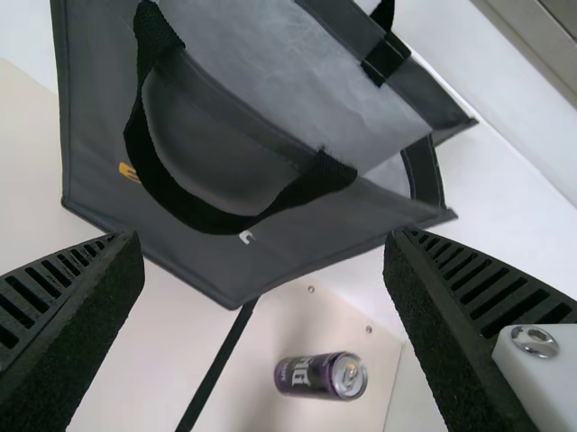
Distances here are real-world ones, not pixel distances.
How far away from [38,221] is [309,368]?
0.407 meters

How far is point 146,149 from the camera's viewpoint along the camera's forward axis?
0.879 feet

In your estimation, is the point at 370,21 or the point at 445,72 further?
the point at 445,72

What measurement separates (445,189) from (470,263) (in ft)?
1.056

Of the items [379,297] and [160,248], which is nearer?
[160,248]

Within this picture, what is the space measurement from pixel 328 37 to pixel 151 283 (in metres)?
0.397

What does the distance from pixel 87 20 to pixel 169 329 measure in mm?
390

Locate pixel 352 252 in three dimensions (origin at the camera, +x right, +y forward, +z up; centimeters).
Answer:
(5.6, 31.4, -3.3)

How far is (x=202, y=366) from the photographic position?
19.51 inches

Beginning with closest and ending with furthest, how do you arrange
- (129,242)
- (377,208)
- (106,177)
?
(129,242) → (377,208) → (106,177)

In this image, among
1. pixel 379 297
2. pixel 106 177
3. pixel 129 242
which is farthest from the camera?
pixel 379 297

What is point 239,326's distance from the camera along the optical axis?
54.4cm

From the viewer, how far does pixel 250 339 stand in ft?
1.784

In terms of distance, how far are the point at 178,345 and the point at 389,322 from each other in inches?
14.92

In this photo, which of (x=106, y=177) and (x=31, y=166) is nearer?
(x=106, y=177)

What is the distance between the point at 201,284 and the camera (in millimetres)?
522

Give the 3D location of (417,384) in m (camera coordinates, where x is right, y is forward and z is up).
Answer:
(0.221, 0.602, -0.291)

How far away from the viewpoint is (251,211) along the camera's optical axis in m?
0.286

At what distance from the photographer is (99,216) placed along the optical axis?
0.478 meters

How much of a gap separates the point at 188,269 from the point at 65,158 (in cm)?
20.9

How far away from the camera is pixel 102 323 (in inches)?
3.44

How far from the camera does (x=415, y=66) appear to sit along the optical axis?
0.287m

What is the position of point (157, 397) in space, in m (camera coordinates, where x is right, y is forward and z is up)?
(-0.171, 0.455, -0.236)
